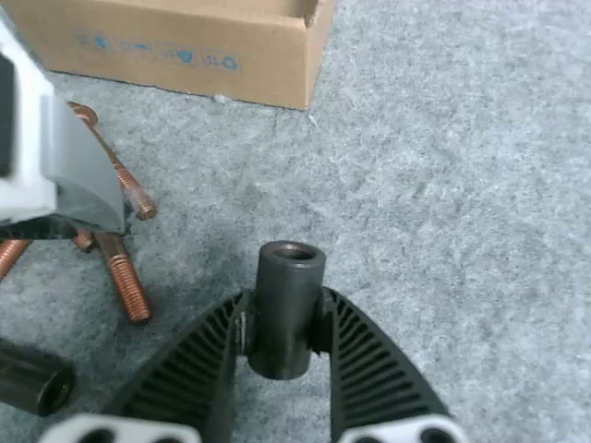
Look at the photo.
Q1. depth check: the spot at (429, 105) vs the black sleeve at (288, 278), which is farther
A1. the spot at (429, 105)

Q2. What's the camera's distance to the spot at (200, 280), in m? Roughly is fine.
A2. Roughly 0.18 m.

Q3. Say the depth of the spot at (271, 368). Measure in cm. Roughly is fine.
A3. I'd say 12 cm.

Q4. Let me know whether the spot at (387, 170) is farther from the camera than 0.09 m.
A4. Yes

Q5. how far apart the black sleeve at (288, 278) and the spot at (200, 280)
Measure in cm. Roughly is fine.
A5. The distance is about 8 cm.

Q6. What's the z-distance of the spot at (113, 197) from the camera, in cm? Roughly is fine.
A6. Maybe 14 cm.

